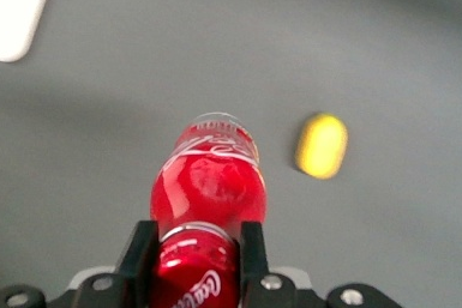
If the image were rotated 180 degrees, which side of the lemon at (319, 145) would the bottle at (203, 209) be on, right or left?
A: left
B: right
-> B: right
If the bottle at (203, 209) stays put and the lemon at (319, 145) is nudged so they touch, which way is the lemon at (319, 145) nudged, left or right, as the camera sees it?
A: left
B: right
-> A: left
When rendering a z-buffer whose values increase with distance from the camera, which has the larger value, the lemon at (319, 145) or the bottle at (203, 209)?
A: the lemon
B: the bottle
-> A: the lemon
